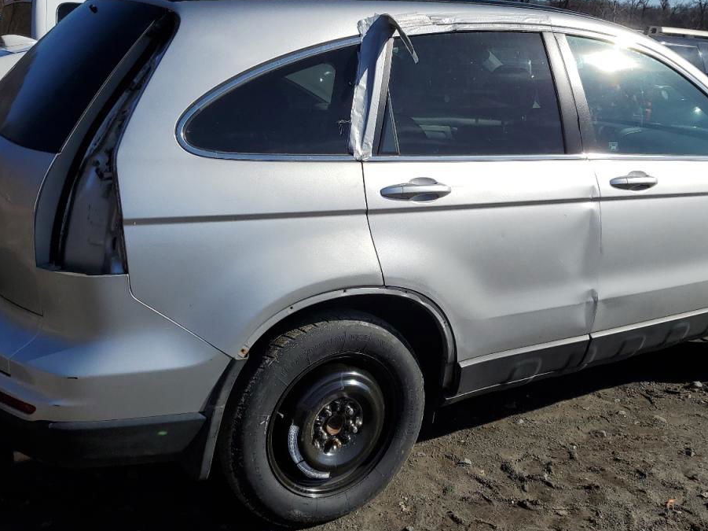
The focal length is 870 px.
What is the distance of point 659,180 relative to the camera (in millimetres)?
3766

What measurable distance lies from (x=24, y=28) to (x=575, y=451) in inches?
260

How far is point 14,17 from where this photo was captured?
8.49 metres

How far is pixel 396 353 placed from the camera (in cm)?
310

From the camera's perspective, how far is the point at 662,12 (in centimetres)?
5260

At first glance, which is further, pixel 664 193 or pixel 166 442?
pixel 664 193

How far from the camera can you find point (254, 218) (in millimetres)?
2750

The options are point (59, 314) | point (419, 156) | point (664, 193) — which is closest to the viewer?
point (59, 314)

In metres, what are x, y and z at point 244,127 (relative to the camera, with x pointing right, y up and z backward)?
(-0.35, 0.45, -2.83)

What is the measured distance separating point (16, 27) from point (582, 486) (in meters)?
7.10

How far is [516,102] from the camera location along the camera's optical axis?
3.49m

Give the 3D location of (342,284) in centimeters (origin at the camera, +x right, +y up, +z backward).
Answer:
(-4, -6, -290)

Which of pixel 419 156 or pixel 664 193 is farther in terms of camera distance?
pixel 664 193

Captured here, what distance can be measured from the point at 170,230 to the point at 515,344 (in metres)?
1.53

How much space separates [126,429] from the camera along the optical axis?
105 inches

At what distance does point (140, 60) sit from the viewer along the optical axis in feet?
9.06

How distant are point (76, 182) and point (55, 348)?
490 mm

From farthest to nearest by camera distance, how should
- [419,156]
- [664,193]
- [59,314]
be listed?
[664,193] → [419,156] → [59,314]

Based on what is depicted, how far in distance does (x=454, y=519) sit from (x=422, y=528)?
0.45ft

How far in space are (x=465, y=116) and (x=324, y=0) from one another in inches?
27.0

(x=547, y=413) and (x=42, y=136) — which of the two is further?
(x=547, y=413)

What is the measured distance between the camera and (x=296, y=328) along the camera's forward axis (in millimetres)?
2904

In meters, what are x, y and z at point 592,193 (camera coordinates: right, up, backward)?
(0.97, 0.29, -3.54)
